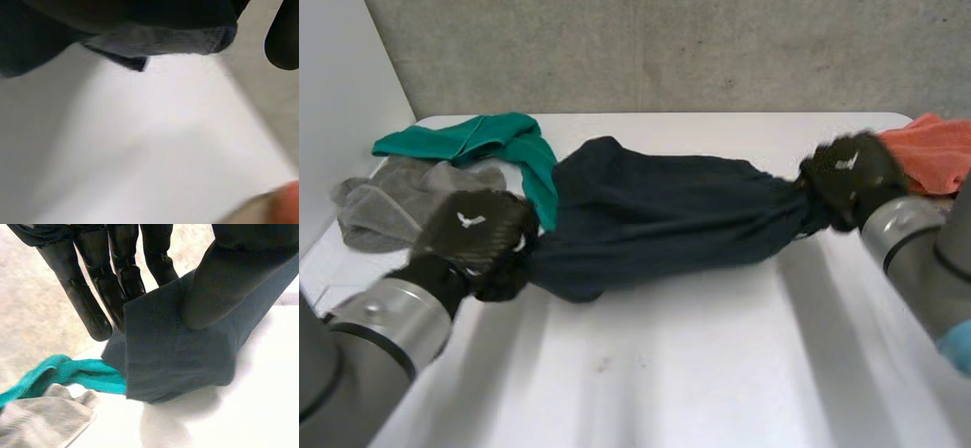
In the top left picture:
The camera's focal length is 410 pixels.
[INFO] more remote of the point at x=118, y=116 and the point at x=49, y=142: The point at x=118, y=116
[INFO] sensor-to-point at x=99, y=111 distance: 35.5cm
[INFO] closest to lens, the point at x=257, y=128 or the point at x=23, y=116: The point at x=23, y=116
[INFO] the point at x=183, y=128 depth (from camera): 45.2cm
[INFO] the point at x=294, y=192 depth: 38.0cm
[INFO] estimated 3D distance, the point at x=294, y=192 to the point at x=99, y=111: 19.0cm
